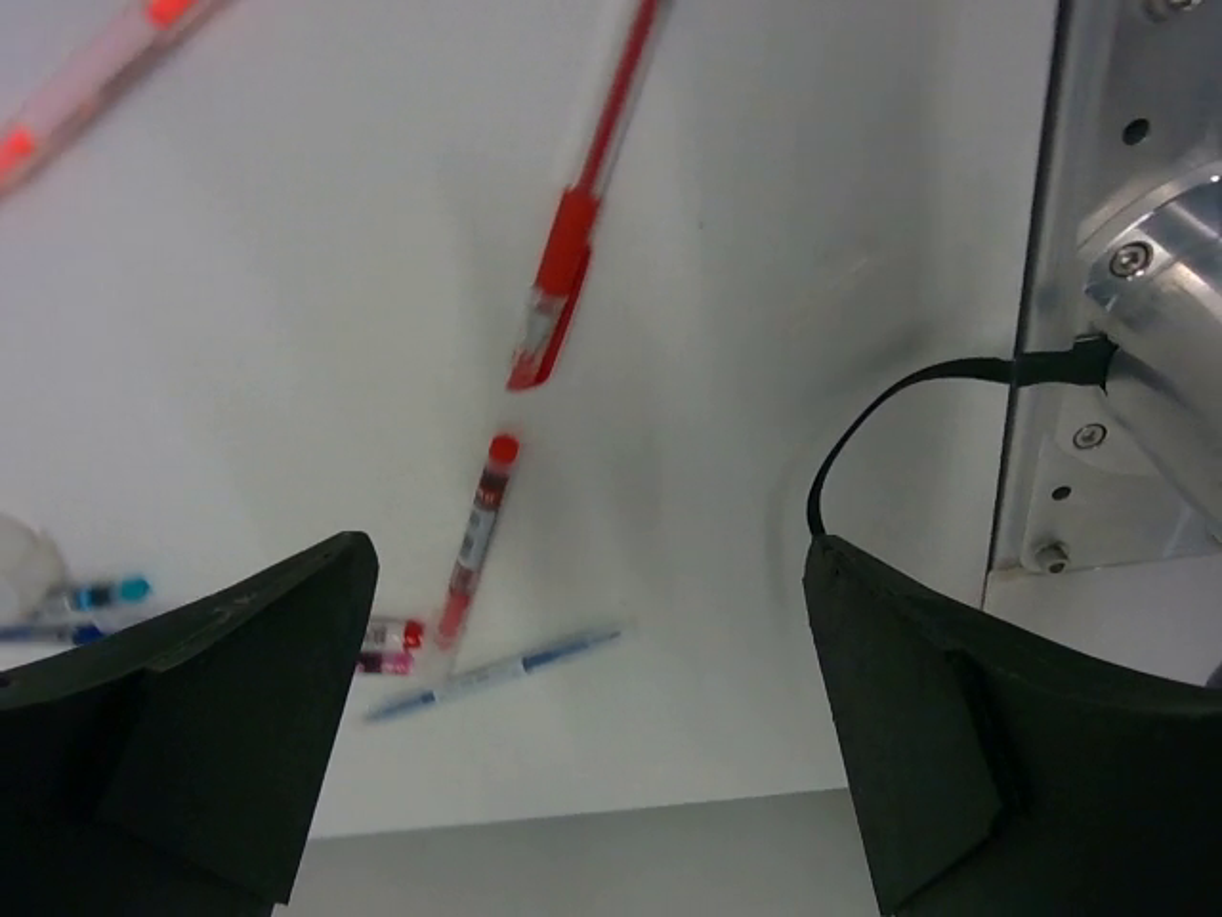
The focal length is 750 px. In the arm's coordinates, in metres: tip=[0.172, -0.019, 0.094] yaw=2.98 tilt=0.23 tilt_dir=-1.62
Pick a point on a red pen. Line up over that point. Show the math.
Red pen: pixel (568, 249)
Going straight down, the gripper lands at: (606, 328)
Error right in the picture ≈ -0.009 m
Error up in the picture ≈ 0.027 m
Picture right, in the arm's axes = (cos(yaw), sin(yaw)) = (cos(2.98), sin(2.98)) = (-0.987, 0.161)
Picture up, in the arm's axes = (-sin(yaw), cos(yaw)) = (-0.161, -0.987)
Move = error right × picture right + error up × picture up = -0.009 × (-0.987, 0.161) + 0.027 × (-0.161, -0.987) = (0.005, -0.028) m
Goal = tip + move = (0.172, -0.019) + (0.005, -0.028) = (0.177, -0.047) m
Distance to move = √(0.005² + (-0.028)²) = 0.028 m
Lined up to begin with (within 0.02 m)? 0.028 ≥ 0.02, so no
